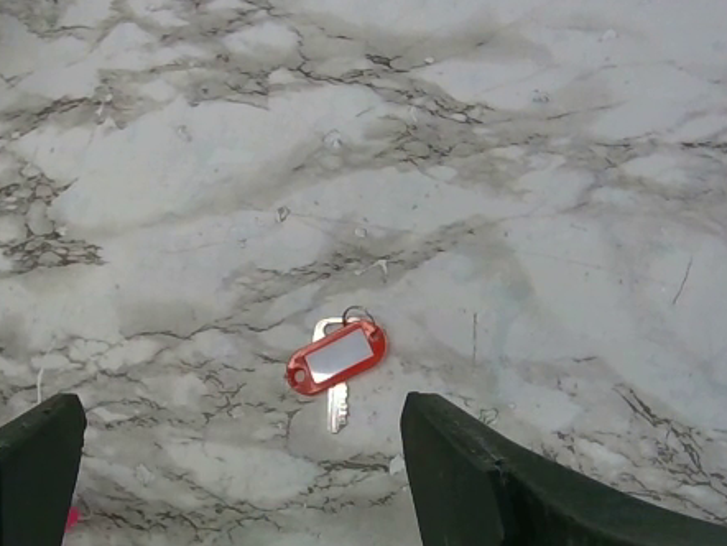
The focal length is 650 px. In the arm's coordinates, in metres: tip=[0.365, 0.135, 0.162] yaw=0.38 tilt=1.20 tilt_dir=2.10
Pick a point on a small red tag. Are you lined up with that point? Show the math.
Small red tag: pixel (324, 364)
Where the gripper would land, going straight down: (365, 458)
Offset right in the image: about -0.016 m
Offset up in the image: about 0.043 m
Image right, in the arm's axes = (cos(yaw), sin(yaw)) = (cos(0.38), sin(0.38)) = (0.929, 0.371)
Image up, in the arm's axes = (-sin(yaw), cos(yaw)) = (-0.371, 0.929)
Move = offset right * image right + offset up * image up = -0.016 * (0.929, 0.371) + 0.043 * (-0.371, 0.929) = (-0.031, 0.034) m
New position = tip + move = (0.365, 0.135) + (-0.031, 0.034) = (0.334, 0.169) m
Length of the move = sqrt((-0.031)^2 + 0.034^2) = 0.046 m
Lined up (within 0.02 m)? 0.046 >= 0.02, so no
